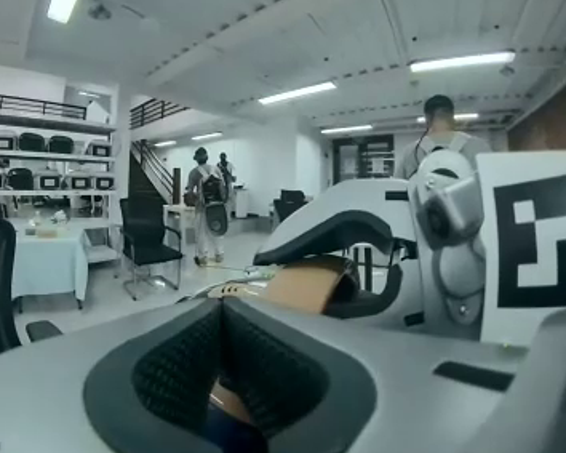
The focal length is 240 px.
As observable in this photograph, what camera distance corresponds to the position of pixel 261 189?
530.2cm

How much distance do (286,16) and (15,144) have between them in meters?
3.073

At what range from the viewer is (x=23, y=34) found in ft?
3.306

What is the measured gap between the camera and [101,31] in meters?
1.566

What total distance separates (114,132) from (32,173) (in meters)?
1.205

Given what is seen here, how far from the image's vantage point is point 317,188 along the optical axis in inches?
218.20

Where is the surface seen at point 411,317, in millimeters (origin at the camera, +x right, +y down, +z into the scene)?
(74, 53, 136)

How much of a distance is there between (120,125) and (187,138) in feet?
8.746

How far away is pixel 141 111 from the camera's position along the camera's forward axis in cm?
493.4

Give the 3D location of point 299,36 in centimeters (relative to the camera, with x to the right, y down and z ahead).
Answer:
(30.1, -213.0, 227.7)

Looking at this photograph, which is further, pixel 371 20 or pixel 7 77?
pixel 7 77

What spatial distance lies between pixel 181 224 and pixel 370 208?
3640 millimetres

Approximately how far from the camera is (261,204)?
5.363m

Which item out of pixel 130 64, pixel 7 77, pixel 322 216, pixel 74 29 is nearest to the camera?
pixel 322 216

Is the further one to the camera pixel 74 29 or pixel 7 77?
pixel 7 77

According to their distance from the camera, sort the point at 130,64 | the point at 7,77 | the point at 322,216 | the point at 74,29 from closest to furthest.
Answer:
1. the point at 322,216
2. the point at 74,29
3. the point at 130,64
4. the point at 7,77

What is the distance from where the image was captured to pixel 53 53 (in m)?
1.629

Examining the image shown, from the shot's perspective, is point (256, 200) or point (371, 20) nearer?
point (371, 20)

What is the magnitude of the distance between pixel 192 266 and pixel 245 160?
2.968 m

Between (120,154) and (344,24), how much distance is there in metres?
3.241

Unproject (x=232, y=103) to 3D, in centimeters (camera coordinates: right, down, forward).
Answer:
(-92.8, -244.0, 430.4)

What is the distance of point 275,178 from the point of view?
5166mm

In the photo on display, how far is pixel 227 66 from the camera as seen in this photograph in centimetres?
285.2
